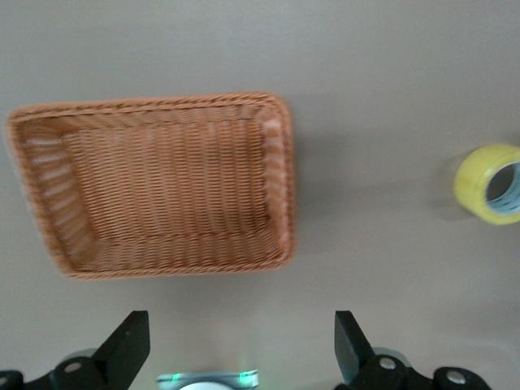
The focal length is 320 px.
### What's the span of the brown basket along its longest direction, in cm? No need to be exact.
34

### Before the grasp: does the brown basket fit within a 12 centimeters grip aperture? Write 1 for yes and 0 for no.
0

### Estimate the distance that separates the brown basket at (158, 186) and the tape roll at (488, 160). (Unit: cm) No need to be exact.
47

